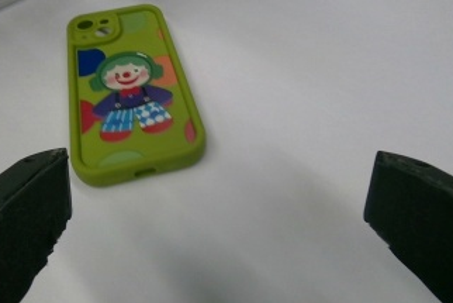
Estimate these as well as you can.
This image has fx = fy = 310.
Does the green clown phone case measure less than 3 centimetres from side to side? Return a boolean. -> false
